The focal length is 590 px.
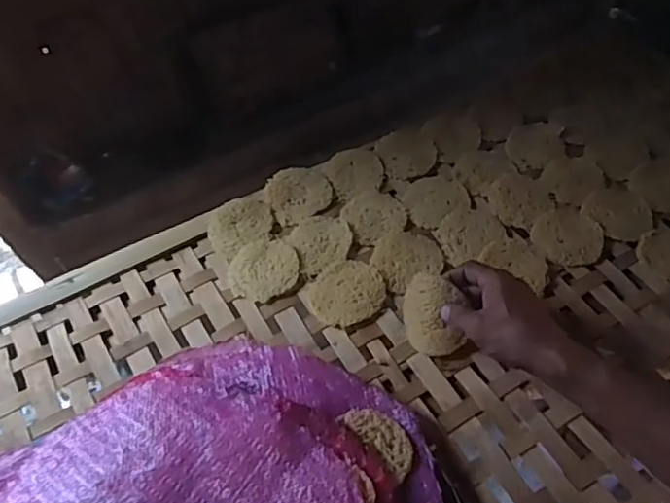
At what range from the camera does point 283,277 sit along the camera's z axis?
25.96 inches

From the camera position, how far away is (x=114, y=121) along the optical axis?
3.000ft

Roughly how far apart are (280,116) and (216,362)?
1.665ft

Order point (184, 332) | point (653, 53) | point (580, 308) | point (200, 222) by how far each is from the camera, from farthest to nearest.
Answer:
point (653, 53), point (200, 222), point (184, 332), point (580, 308)

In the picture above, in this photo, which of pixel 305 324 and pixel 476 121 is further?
pixel 476 121

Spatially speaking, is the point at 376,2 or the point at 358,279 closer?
the point at 358,279

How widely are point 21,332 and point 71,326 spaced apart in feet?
0.162

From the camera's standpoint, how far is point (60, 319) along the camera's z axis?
679 mm

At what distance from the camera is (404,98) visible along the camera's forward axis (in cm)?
96.2

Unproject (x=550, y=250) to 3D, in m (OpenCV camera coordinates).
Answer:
(0.239, -0.001, 0.627)

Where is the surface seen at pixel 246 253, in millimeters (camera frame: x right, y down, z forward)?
(-94, 2, 686)

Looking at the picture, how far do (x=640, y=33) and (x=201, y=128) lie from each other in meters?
0.668

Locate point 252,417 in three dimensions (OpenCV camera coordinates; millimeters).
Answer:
(-67, 143, 530)

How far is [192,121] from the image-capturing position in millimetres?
943

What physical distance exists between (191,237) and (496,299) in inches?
14.67

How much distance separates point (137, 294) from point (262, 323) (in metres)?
0.147

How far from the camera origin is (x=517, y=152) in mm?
731

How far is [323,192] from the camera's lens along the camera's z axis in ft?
2.383

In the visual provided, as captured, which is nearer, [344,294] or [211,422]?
[211,422]

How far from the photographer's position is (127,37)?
2.859 ft

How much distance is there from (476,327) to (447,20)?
0.745m

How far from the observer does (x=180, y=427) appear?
536mm

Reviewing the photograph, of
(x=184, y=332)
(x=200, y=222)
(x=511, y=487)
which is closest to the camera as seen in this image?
(x=511, y=487)
